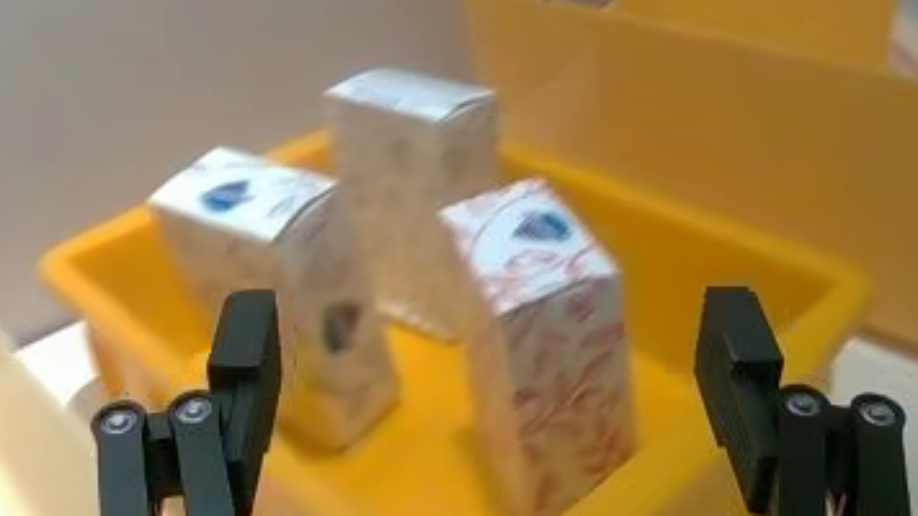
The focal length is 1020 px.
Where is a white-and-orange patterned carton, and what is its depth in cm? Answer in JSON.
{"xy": [248, 223], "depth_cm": 31.8}
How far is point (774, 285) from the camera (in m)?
0.333
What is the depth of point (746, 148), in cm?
40.0
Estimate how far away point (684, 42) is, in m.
0.400
